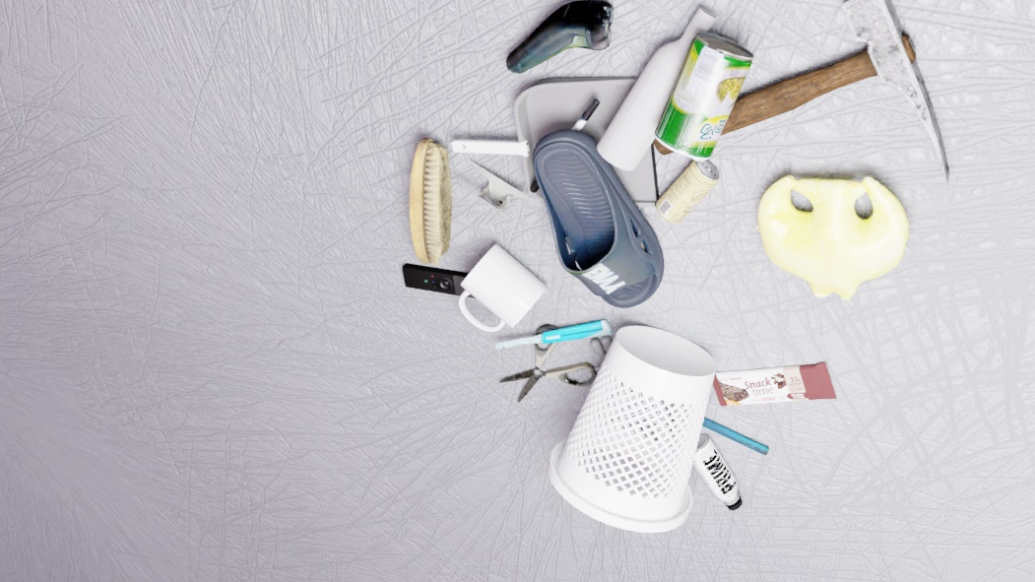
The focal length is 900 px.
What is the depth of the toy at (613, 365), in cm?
124.5
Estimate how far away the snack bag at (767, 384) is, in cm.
117.0
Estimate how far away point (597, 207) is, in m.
1.050
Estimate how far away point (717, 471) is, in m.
1.240
